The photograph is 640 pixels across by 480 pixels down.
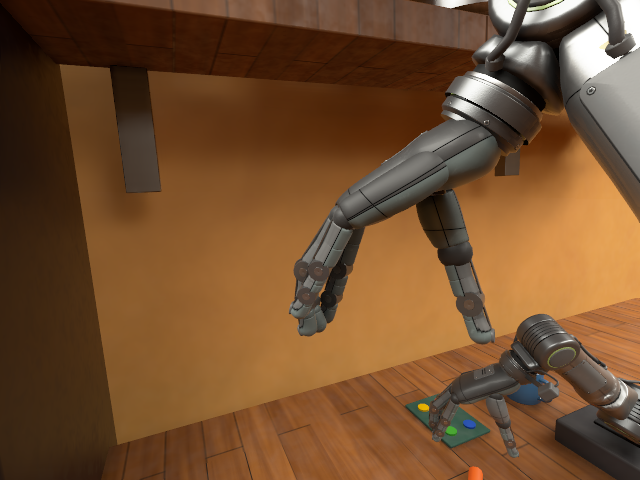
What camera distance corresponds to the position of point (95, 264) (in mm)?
1010

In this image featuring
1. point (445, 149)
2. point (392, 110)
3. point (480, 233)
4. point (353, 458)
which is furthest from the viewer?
point (480, 233)

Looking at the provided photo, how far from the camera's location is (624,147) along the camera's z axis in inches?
6.48

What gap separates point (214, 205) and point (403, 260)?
77.7cm

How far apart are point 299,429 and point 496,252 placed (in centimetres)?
121.8

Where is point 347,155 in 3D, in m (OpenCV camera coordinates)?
(0.101, -0.310, 1.276)

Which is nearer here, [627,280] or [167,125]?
[167,125]

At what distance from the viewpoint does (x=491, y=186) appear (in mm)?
1569

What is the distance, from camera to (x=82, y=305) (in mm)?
796

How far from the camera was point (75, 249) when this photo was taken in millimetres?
790

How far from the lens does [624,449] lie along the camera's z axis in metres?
0.734

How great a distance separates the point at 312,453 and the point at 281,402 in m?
0.229

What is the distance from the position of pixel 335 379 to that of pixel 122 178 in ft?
3.396

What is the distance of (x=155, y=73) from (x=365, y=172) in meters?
0.753

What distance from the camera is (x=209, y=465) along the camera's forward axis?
32.11 inches

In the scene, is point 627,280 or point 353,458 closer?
point 353,458

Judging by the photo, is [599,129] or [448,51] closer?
[599,129]

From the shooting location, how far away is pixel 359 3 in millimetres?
719

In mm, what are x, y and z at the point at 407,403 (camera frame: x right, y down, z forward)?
(254, 475, 1009)

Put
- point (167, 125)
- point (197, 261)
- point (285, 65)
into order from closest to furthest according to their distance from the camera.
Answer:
point (285, 65) → point (167, 125) → point (197, 261)

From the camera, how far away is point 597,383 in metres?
0.660

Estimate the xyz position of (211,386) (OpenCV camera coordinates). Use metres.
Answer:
(-0.370, 0.500, 1.186)

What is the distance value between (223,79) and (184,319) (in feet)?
2.529
